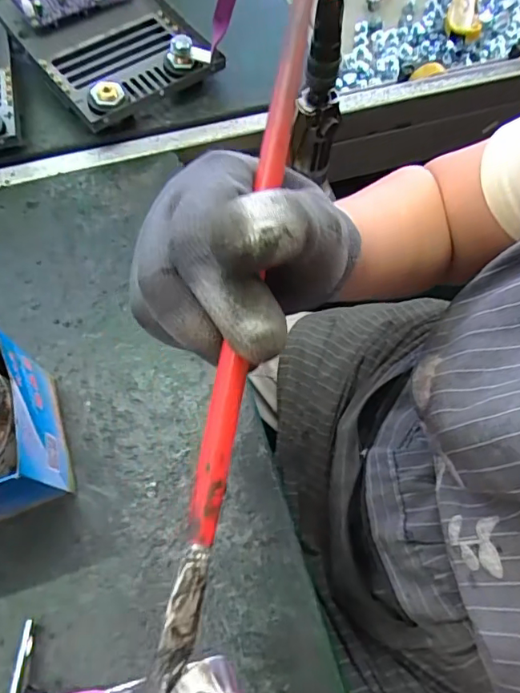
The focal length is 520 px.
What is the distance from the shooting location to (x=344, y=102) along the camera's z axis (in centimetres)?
51.9

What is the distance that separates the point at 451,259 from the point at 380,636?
300 mm

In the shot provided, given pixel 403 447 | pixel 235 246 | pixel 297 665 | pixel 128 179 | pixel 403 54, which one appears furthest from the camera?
pixel 403 54

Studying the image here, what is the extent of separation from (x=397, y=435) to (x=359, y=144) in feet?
1.06

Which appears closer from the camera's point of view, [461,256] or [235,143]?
[461,256]

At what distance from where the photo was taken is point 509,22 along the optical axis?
66.9 cm

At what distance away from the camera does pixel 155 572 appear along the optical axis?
344 mm

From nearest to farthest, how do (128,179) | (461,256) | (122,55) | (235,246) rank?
(235,246), (461,256), (128,179), (122,55)

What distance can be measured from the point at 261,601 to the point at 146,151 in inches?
15.34

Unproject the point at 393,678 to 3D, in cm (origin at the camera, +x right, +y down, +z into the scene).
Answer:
(10.8, 26.7, 43.6)

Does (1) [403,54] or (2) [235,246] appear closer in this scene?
(2) [235,246]

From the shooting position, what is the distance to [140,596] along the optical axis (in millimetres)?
339

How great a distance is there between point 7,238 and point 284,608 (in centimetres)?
36.0

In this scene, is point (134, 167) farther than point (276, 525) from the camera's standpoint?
Yes

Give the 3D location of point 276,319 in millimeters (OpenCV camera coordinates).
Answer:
(5, -9, 167)

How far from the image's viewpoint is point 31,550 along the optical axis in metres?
0.35

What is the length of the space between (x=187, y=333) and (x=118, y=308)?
0.847 feet

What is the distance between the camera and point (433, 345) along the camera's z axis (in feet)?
1.09

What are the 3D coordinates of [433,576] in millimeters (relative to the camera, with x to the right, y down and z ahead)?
(119, 157, 365)

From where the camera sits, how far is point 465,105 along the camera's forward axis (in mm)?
556

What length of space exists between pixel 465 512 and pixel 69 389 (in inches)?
11.08

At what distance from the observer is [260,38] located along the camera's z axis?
74.3cm

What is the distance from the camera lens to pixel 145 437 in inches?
14.91
